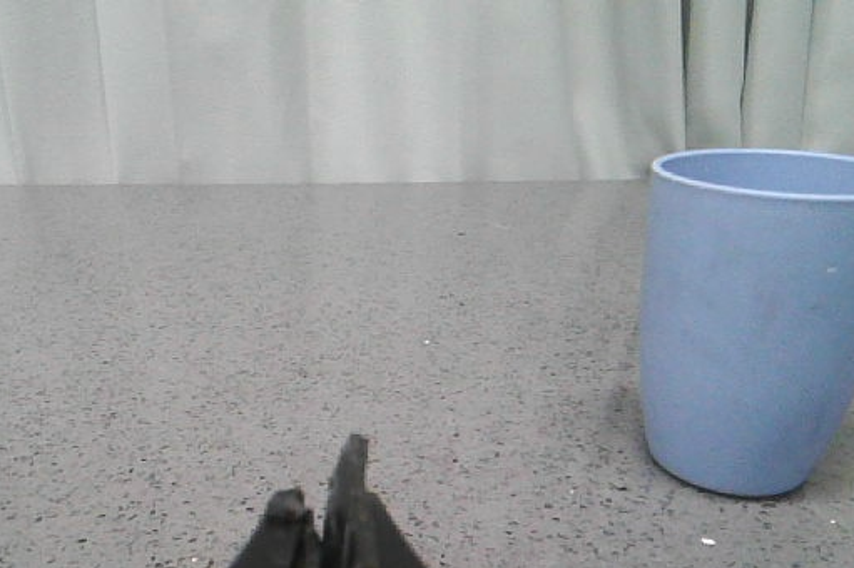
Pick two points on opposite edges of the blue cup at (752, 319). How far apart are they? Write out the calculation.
Physical size ≈ 12.1 cm
Opposite edges: (752, 149), (752, 497)
Size in pixels = 497 - 149 = 348 px
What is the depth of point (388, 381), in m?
0.369
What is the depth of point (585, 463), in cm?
30.2
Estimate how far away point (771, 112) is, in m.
0.742
